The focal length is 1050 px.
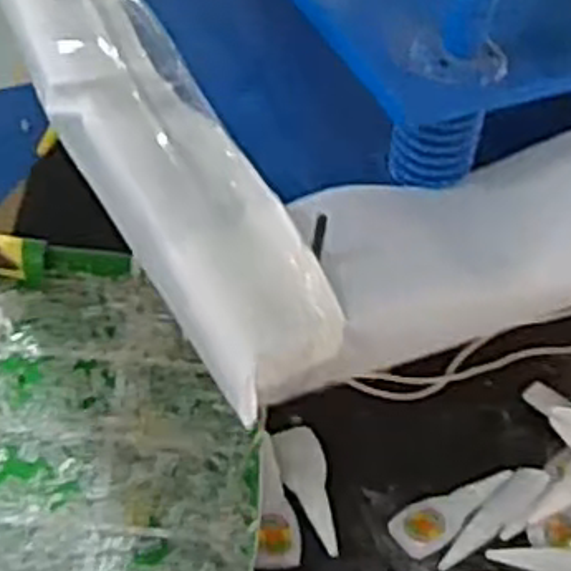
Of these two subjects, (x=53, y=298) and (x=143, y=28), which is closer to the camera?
(x=143, y=28)

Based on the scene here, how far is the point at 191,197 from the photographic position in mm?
559

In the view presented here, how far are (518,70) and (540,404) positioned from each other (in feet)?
0.744

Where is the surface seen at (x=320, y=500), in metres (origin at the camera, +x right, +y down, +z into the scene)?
(0.020, 0.127, 0.619)

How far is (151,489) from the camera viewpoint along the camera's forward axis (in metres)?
0.616

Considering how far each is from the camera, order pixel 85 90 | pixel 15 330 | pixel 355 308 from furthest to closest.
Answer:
pixel 15 330 → pixel 85 90 → pixel 355 308

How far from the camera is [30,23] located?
64.7cm

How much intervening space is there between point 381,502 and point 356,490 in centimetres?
1.6

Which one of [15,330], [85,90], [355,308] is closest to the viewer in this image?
[355,308]

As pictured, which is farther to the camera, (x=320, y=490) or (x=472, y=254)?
(x=320, y=490)

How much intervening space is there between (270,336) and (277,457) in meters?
0.154

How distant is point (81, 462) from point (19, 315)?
0.399 feet

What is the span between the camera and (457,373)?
27.88 inches

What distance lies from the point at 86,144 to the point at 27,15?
0.115 meters

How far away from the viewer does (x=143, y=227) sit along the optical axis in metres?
0.562

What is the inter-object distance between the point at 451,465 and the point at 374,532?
7.1cm

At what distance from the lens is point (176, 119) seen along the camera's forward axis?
0.584 metres

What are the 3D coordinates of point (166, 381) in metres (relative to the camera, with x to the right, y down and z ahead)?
(-0.077, 0.062, 0.672)

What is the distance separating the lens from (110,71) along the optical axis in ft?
2.002

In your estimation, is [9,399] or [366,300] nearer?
[366,300]

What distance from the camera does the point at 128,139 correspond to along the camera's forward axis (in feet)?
1.914

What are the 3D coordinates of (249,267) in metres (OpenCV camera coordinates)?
(-0.018, -0.009, 0.527)

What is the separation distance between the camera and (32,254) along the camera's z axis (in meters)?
0.687
